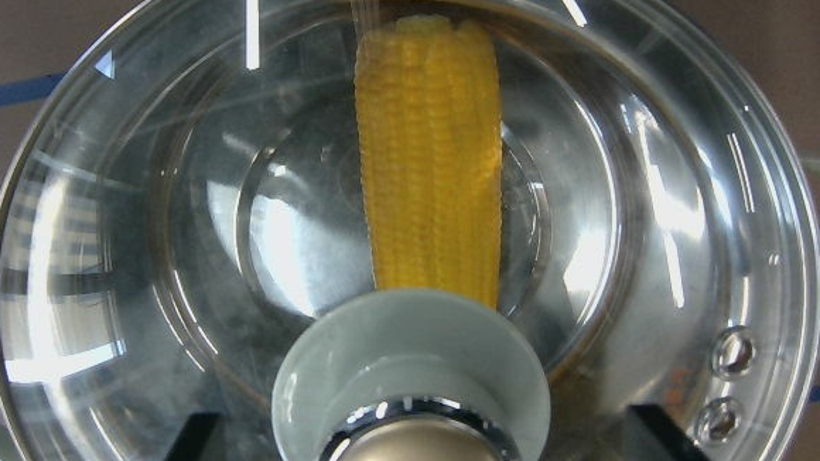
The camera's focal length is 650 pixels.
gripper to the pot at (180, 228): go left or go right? Looks like left.
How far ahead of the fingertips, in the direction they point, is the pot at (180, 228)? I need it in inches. Roughly 3.8 inches ahead of the tips.
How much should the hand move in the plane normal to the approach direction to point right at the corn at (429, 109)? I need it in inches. Shift 0.3 inches to the right and 3.0 inches up.
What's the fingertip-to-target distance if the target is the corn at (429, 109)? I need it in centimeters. My estimate: 9.7 centimeters.
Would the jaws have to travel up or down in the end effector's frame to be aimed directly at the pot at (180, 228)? In the tool frame, the vertical direction toward the pot at (180, 228) is up.
